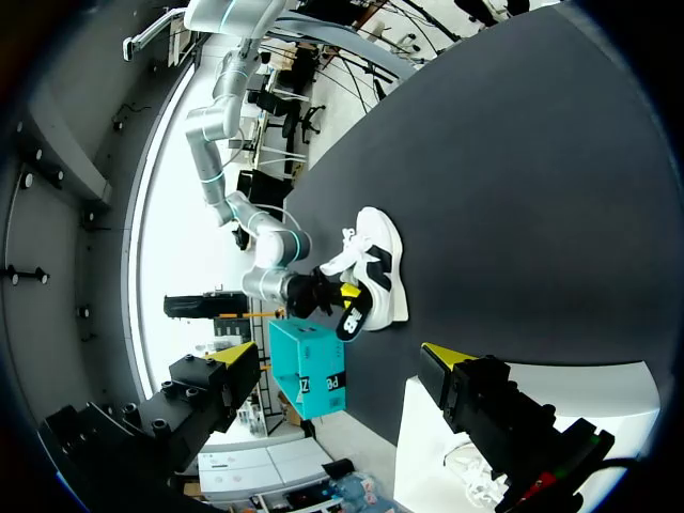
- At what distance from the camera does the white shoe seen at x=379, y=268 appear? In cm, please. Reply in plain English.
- Maybe 48.1 centimeters.
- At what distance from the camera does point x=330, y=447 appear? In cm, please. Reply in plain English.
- Maybe 232.7 centimeters.
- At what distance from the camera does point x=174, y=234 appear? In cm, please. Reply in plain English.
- Maybe 274.4 centimeters.
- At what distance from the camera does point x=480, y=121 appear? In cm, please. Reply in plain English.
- Maybe 30.0 centimeters.
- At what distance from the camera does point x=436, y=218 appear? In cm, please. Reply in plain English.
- Maybe 41.1 centimeters.
